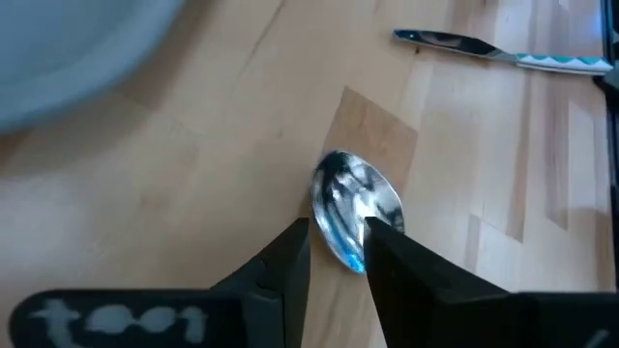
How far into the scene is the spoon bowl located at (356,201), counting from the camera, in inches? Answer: 5in
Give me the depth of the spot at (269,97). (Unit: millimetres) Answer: 130mm
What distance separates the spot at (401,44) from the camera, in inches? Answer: 7in
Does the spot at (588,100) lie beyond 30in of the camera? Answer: no
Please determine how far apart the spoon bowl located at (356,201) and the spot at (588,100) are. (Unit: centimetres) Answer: 26cm
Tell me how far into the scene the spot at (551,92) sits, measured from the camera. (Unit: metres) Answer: 0.24m
